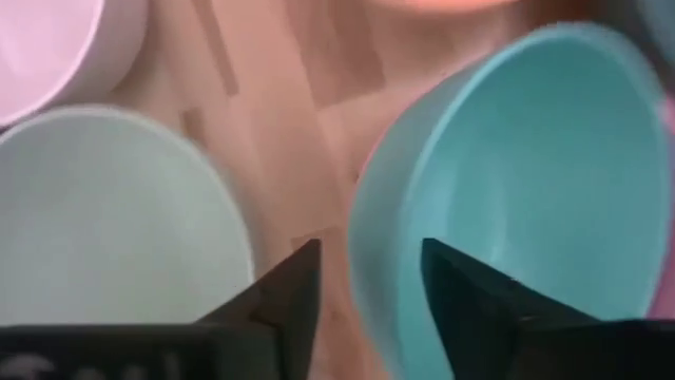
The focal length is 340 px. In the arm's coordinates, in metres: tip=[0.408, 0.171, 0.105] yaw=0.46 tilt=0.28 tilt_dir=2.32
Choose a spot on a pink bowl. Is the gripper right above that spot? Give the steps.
Pink bowl: at (71, 40)
Where the gripper would land: (368, 205)
Offset right in the picture ≈ -0.184 m
Offset up in the picture ≈ 0.101 m
Picture right, in the arm's axes = (cos(yaw), sin(yaw)) = (cos(0.46), sin(0.46)) = (0.896, 0.444)
Picture up, in the arm's axes = (-sin(yaw), cos(yaw)) = (-0.444, 0.896)
Move = offset right × picture right + offset up × picture up = -0.184 × (0.896, 0.444) + 0.101 × (-0.444, 0.896) = (-0.210, 0.009) m
Goal = tip + move = (0.408, 0.171) + (-0.210, 0.009) = (0.198, 0.180) m
Length of the move = √((-0.210)² + 0.009²) = 0.210 m
Lined up (within 0.02 m)? 0.210 ≥ 0.02, so no
